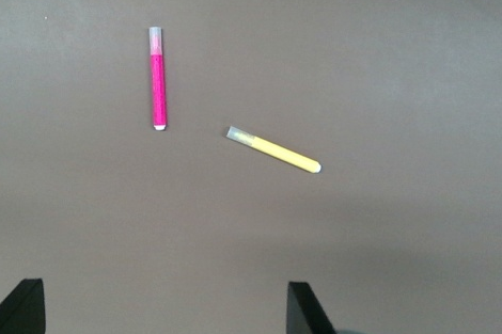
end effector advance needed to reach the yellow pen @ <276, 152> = 39 cm
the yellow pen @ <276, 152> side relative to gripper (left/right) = Right
